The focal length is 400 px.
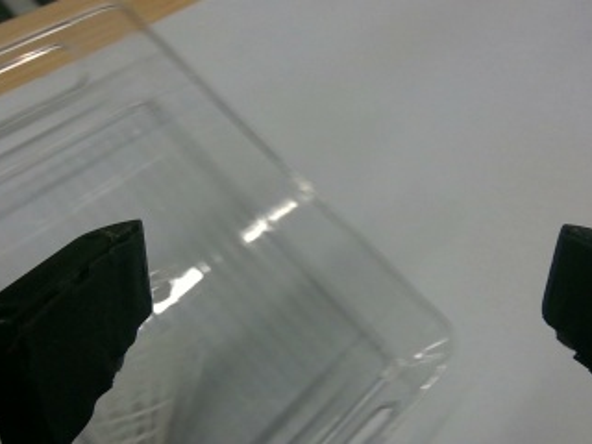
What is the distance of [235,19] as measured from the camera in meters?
0.338

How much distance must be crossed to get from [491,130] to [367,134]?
101mm

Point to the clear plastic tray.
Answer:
(197,230)

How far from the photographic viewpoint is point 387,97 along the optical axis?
31.5 centimetres

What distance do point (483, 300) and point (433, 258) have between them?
40 millimetres

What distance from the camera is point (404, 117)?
0.307 meters

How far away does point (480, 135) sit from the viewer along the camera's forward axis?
0.306m

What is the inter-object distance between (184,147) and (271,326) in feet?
0.451

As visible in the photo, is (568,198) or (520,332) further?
(568,198)

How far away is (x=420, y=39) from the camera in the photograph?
13.70 inches

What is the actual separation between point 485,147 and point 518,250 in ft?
0.279

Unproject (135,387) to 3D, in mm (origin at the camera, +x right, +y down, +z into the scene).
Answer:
(-84, 87, 213)

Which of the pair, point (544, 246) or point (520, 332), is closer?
point (520, 332)

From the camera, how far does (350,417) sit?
0.705 ft

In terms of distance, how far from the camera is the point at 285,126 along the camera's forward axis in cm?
29.5

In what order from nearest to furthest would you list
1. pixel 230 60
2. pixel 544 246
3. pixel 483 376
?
pixel 483 376, pixel 544 246, pixel 230 60

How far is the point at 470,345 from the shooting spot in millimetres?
236

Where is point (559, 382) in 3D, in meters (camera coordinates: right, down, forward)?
(0.156, 0.095, 0.230)
